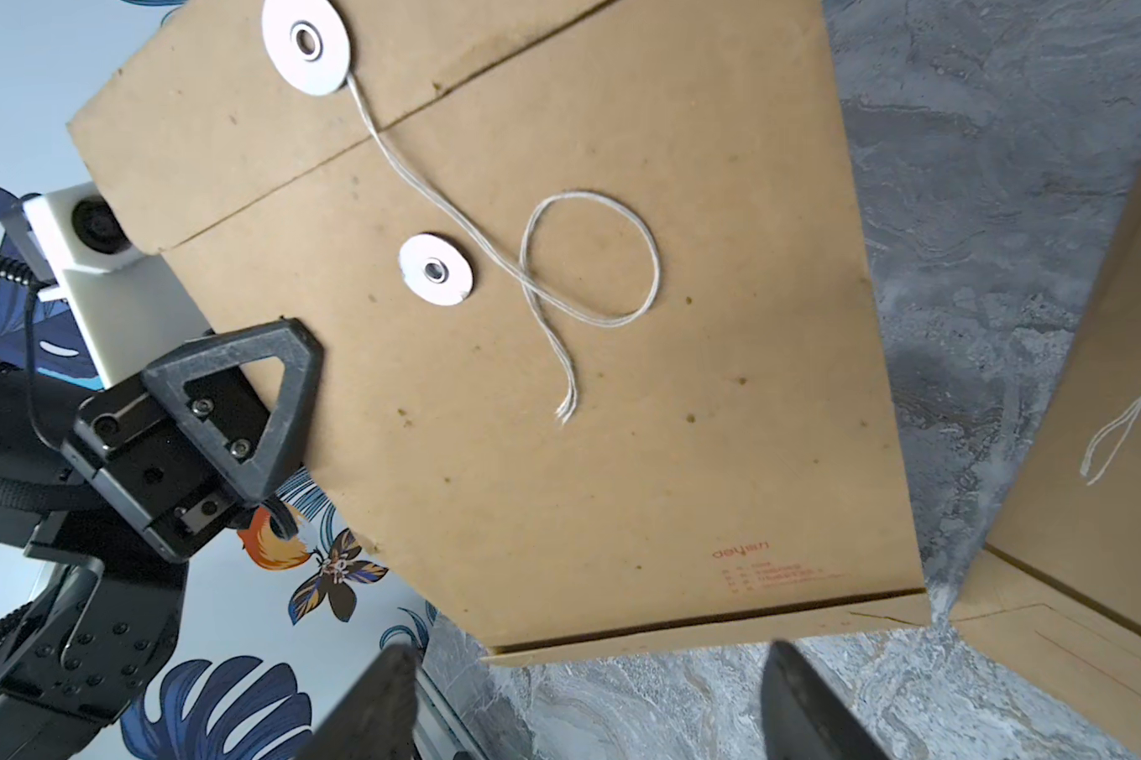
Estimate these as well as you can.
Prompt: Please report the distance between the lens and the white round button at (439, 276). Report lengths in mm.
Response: roughly 190mm

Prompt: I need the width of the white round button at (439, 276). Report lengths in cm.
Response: roughly 2.5cm

